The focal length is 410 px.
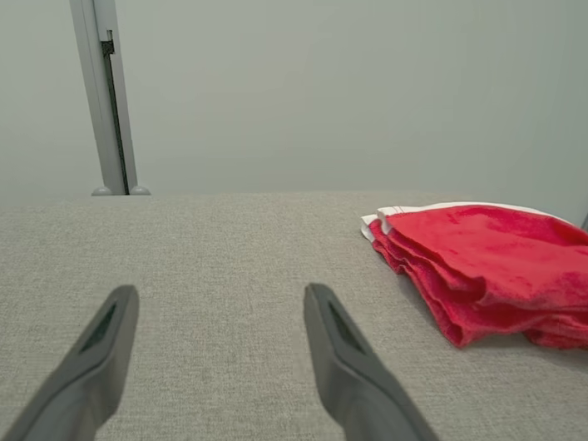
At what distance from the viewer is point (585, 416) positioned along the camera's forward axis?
0.743 feet

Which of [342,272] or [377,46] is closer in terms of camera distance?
[342,272]

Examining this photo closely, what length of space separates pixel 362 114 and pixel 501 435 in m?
0.650

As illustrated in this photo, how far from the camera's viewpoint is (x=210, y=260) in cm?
31.0

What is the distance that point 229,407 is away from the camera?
19.5 centimetres

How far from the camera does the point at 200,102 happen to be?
71.8 cm

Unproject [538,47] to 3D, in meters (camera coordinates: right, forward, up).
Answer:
(0.408, 0.802, 0.291)

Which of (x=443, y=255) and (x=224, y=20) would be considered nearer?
(x=443, y=255)

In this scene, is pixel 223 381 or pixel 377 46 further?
pixel 377 46

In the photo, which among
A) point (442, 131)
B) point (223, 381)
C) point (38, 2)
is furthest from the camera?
point (442, 131)

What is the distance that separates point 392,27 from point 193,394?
70.1cm

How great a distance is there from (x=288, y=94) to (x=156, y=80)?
227 mm

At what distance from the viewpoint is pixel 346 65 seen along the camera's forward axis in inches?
29.29

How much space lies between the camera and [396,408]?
7.4 centimetres

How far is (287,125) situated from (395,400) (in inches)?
28.42

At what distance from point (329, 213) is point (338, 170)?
42.0 cm

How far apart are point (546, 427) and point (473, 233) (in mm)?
137

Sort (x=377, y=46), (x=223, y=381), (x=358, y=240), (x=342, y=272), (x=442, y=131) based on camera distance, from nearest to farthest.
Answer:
1. (x=223, y=381)
2. (x=342, y=272)
3. (x=358, y=240)
4. (x=377, y=46)
5. (x=442, y=131)

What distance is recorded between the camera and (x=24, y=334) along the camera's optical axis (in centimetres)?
21.7

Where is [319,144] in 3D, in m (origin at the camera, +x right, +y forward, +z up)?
(0.043, 0.795, 0.140)

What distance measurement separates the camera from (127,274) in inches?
11.07

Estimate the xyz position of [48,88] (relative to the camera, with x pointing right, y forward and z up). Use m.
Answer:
(-0.415, 0.653, 0.229)

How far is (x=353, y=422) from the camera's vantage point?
77mm
